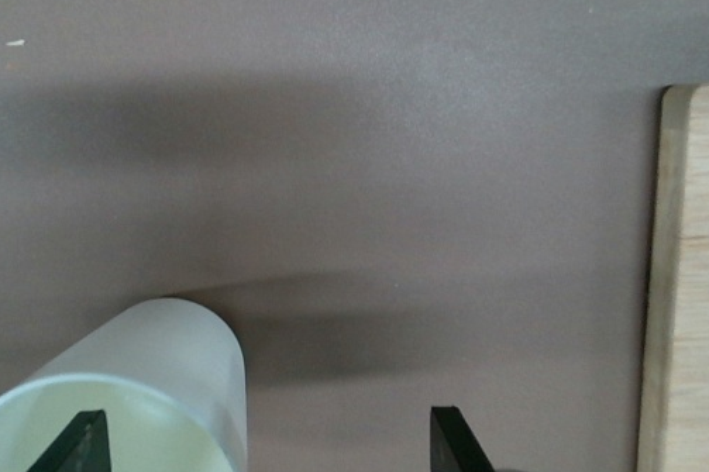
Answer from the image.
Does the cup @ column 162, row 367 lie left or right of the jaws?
left
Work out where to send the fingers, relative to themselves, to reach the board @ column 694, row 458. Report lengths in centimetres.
right by 15.7, then down by 3.5, then forward by 3.3
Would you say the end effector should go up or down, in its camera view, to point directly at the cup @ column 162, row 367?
up
